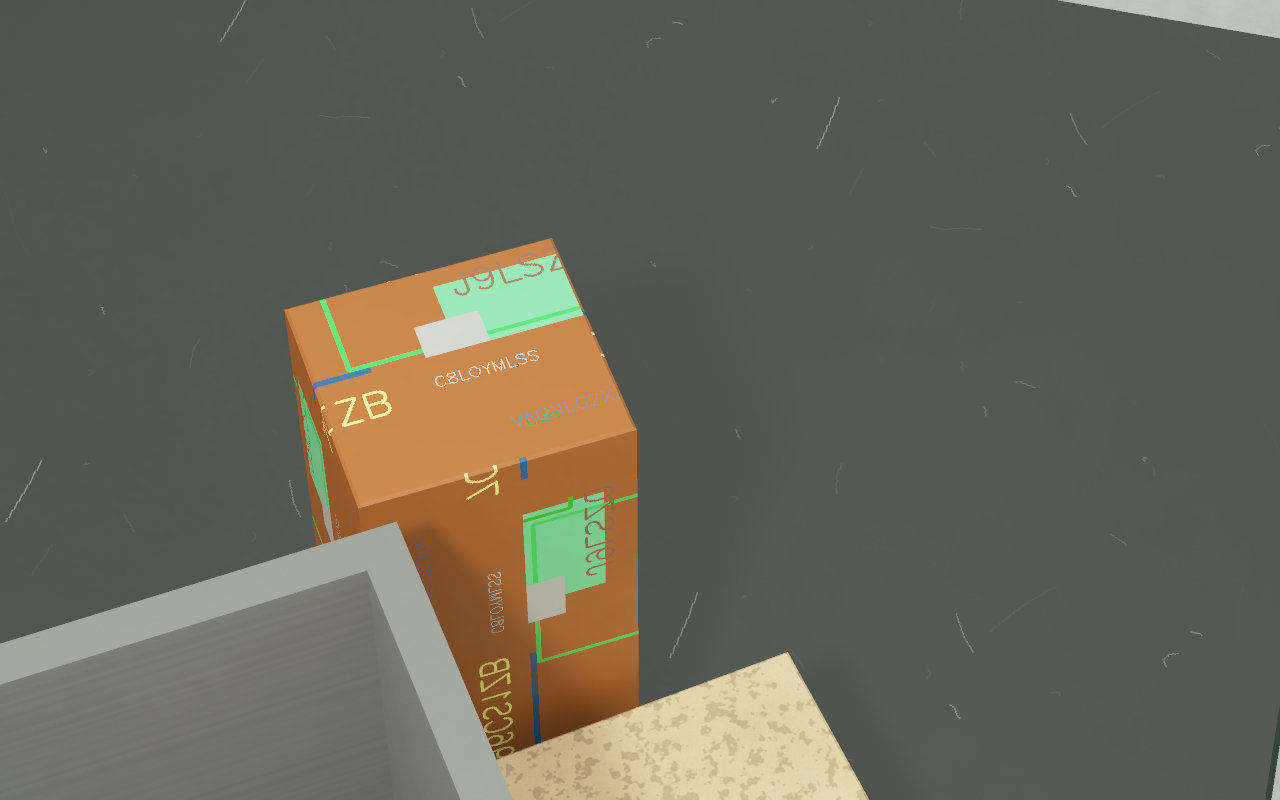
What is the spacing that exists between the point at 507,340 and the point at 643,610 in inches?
8.30

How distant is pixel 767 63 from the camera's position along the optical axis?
1.19 meters

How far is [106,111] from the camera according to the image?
1.17 m

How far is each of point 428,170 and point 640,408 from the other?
0.415ft

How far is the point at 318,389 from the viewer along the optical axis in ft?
2.76

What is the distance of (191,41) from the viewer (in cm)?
119.3

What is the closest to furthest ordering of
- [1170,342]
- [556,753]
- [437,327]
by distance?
[437,327], [556,753], [1170,342]

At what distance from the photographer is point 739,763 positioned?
0.91m

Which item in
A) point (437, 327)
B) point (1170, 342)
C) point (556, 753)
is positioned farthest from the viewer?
point (1170, 342)

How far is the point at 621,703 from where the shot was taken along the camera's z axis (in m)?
0.93

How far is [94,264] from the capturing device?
1.13 metres

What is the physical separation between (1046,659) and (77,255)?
1.160 ft

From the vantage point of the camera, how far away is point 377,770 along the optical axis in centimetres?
84.8

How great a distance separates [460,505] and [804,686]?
5.47 inches

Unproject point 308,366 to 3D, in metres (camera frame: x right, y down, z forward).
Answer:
(-0.083, -0.008, 0.846)

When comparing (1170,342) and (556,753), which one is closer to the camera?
(556,753)

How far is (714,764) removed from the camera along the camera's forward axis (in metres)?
0.91

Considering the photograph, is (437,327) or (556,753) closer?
(437,327)

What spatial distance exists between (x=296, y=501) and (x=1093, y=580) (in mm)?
252

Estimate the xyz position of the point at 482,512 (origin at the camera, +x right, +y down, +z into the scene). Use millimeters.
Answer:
(-39, 28, 838)

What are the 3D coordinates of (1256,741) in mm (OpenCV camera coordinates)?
(186, 103, 1012)

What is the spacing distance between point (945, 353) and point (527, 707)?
0.824ft

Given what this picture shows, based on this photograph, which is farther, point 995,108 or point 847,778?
point 995,108
